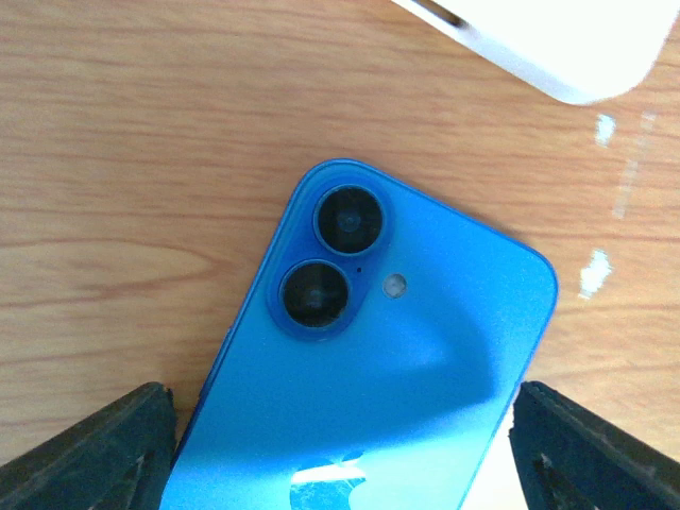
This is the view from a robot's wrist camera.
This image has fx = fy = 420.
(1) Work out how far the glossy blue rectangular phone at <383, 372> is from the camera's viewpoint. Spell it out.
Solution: Ninety-nine millimetres.
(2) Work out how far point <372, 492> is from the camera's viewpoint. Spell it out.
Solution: One hundred one millimetres.
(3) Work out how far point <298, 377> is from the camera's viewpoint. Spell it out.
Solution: Ninety-six millimetres.
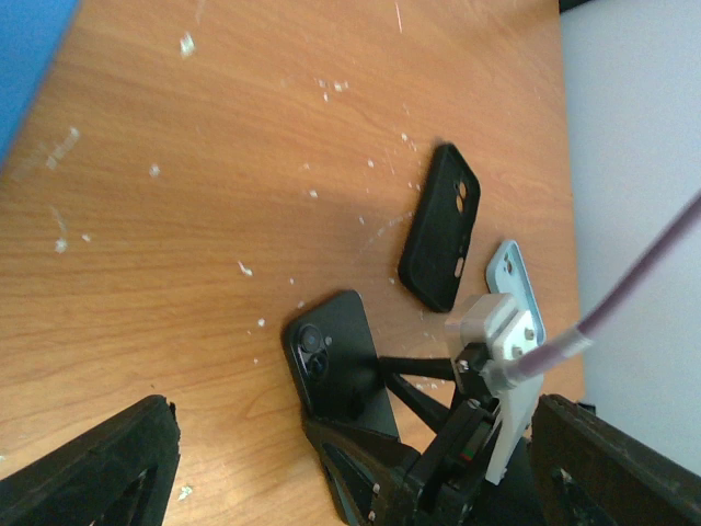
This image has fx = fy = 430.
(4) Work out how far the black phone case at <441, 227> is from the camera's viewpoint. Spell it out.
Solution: Three hundred eighty-seven millimetres.
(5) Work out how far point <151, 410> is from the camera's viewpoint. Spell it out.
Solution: Eighty-three millimetres.
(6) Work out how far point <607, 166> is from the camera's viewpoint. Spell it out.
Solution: Seven hundred twenty-two millimetres.
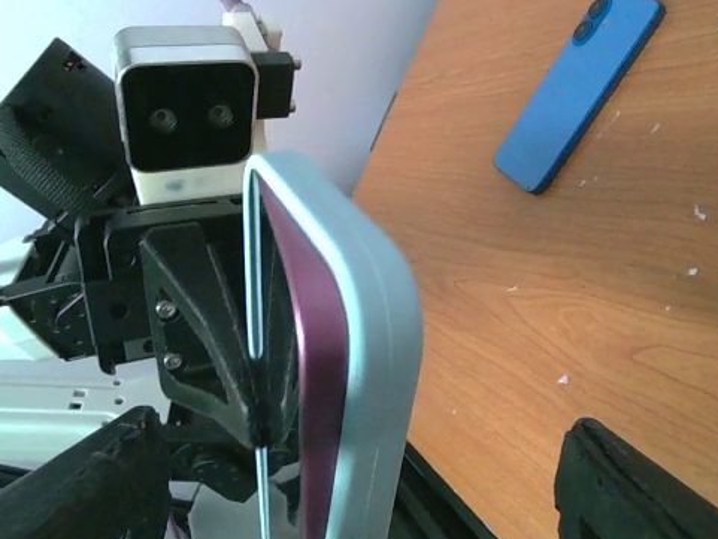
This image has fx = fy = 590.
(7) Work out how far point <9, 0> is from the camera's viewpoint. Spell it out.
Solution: Six hundred seven millimetres.
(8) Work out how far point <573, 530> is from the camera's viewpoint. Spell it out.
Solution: Ninety millimetres.
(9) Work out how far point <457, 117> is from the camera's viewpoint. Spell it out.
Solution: Five hundred fifty millimetres.
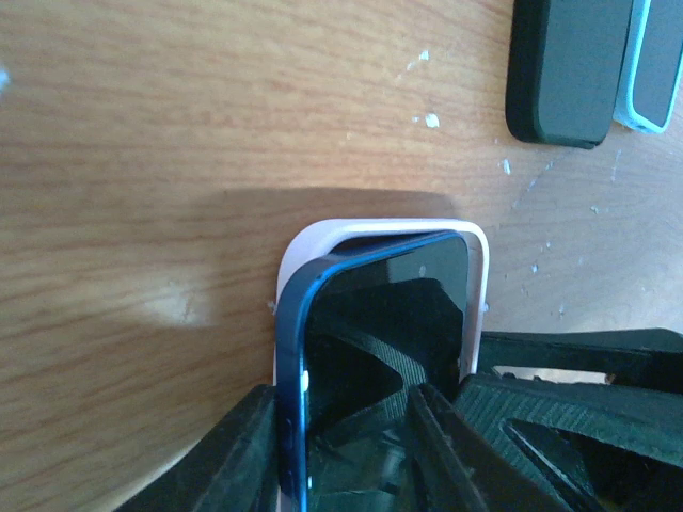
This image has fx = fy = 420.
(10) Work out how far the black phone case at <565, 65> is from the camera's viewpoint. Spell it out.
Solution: One hundred forty-nine millimetres.
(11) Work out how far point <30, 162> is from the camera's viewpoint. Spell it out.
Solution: Sixty-five millimetres.
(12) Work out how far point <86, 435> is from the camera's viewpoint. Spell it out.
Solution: Seventy-eight millimetres.
